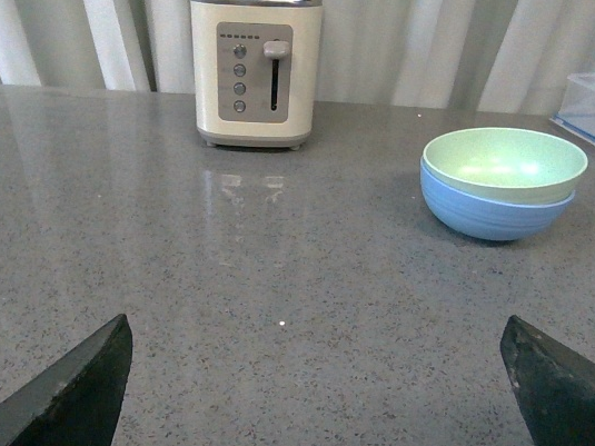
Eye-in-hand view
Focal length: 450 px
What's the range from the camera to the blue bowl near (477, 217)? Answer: ~0.378 m
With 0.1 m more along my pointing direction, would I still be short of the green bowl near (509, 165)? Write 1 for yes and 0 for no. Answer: 1
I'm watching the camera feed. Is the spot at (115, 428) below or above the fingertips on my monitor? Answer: Below
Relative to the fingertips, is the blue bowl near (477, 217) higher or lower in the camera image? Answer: Higher
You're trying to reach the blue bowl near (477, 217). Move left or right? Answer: Right
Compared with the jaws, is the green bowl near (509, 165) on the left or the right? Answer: Right
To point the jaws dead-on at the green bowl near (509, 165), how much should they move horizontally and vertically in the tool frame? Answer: Right by 0.239 m, down by 0.094 m
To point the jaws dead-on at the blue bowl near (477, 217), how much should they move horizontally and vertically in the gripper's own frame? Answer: Right by 0.168 m, down by 0.104 m
